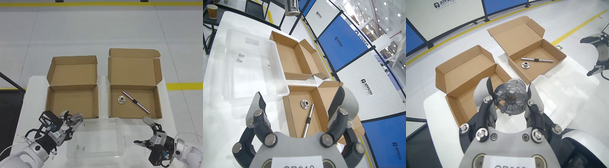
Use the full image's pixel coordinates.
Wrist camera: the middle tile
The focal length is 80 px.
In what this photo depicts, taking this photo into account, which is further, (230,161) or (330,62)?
(330,62)

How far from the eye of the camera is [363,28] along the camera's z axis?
3332 mm

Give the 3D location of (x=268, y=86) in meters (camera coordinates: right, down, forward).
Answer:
(-0.159, 0.020, 0.361)

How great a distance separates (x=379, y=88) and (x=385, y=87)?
0.093 m

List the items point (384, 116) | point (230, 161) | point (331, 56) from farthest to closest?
point (331, 56) > point (384, 116) > point (230, 161)

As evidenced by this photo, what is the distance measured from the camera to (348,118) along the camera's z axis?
0.077m

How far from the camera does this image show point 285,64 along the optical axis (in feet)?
1.635

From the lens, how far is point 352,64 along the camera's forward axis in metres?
1.966

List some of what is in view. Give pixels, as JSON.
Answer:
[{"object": "clear tray", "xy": [250, 76]}]

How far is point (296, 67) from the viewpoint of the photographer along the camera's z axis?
550 mm

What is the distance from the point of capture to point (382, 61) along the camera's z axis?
5.169 ft

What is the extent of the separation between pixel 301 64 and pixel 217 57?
1.445ft

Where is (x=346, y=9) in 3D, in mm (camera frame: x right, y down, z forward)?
(1906, -3151, 3022)

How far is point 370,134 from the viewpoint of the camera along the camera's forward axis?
152.0 cm

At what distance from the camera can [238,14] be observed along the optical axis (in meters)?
0.520

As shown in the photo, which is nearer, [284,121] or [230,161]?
[230,161]

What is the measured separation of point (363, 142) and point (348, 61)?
6.325ft

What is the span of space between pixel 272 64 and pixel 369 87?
207.4cm
